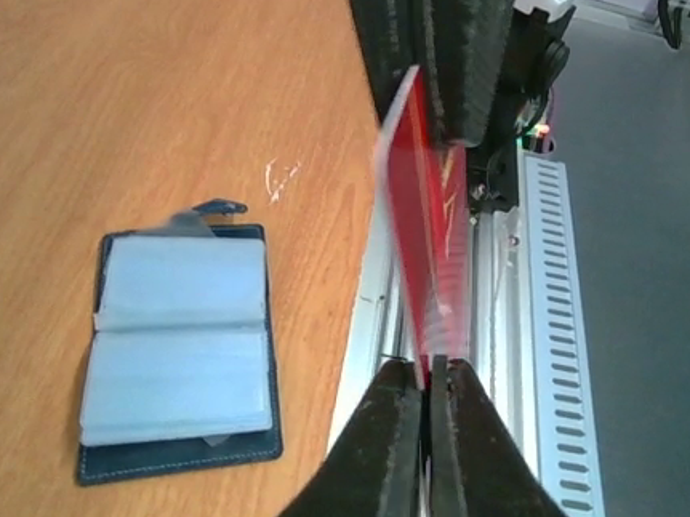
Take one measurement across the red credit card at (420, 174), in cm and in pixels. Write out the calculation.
Real span ≈ 4.1 cm
Endpoints: (415, 67), (431, 357)
Span in the image = √((431 - 415)² + (357 - 67)²) = 290 px
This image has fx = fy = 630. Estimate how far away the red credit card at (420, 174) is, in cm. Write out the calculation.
Distance from the camera = focal length × real span / span in the image = 630 × 4.1 / 290 = 8.9 cm
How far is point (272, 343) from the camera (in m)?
0.386
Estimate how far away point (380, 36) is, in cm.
8.5
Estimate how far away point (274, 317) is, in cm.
40.2
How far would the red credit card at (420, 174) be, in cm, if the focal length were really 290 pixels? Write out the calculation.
Distance from the camera = focal length × real span / span in the image = 290 × 4.1 / 290 = 4.1 cm
